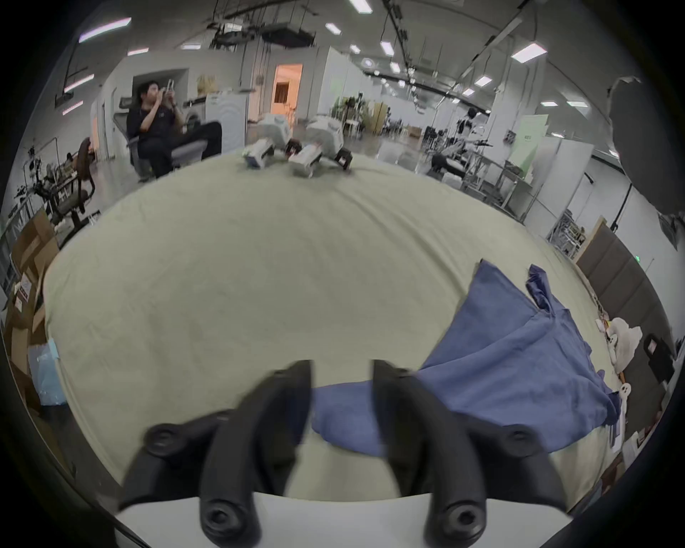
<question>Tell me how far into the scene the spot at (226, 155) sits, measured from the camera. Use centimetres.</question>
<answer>Approx. 56.6 centimetres</answer>
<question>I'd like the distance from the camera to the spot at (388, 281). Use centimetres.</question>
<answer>Approx. 24.4 centimetres</answer>
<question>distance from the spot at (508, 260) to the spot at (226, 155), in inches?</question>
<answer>Approx. 36.3 inches</answer>
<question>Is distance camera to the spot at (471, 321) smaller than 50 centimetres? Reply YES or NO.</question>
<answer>YES</answer>
